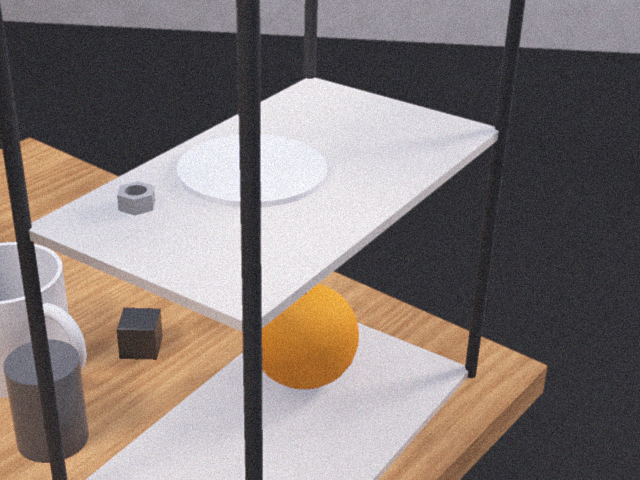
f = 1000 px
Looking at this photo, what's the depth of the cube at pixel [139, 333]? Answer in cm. 76.1
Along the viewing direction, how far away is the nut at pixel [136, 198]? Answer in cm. 54.7
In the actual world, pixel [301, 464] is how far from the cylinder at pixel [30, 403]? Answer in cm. 18.2
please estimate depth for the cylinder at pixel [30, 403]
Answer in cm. 64.9
